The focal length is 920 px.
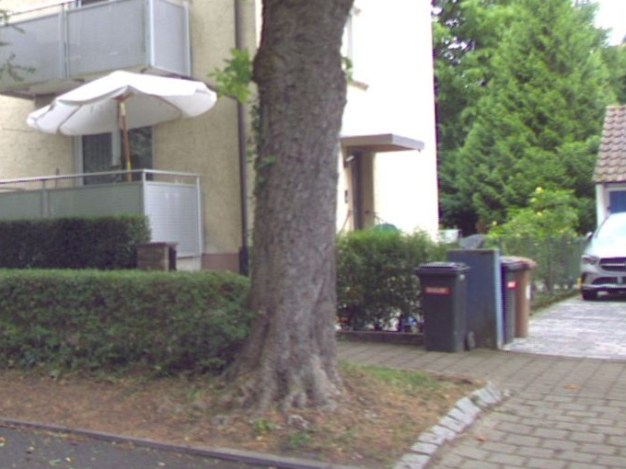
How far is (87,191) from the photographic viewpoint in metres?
13.8

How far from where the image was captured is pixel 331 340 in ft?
22.5

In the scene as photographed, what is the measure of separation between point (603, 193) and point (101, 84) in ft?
43.2

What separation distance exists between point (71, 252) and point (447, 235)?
503 centimetres

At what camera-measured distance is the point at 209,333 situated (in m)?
7.15

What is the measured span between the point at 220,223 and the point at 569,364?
6813 millimetres

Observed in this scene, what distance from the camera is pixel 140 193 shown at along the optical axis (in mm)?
13519

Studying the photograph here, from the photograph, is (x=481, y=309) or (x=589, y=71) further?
(x=589, y=71)

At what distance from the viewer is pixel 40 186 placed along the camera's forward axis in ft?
54.2

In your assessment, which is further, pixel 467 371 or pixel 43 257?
pixel 43 257

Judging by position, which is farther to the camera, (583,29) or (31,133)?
(583,29)

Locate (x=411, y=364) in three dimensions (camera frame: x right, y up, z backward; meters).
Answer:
(0.88, -1.20, -9.28)

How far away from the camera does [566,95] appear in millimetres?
26232

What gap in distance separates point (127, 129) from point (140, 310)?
8087 millimetres

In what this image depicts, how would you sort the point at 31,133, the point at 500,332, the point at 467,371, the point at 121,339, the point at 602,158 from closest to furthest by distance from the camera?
the point at 121,339 < the point at 467,371 < the point at 500,332 < the point at 31,133 < the point at 602,158

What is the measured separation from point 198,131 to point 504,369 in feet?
24.9

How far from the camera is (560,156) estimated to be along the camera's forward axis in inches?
1021

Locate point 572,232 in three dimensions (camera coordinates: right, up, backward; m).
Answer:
(4.48, 0.06, -18.16)

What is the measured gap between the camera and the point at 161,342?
25.3ft

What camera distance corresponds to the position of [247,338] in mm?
6911

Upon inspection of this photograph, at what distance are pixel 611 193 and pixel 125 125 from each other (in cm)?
1266

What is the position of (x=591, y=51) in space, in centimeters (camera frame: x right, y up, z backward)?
(723, 482, -2711)

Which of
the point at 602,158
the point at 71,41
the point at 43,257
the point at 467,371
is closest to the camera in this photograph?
the point at 467,371
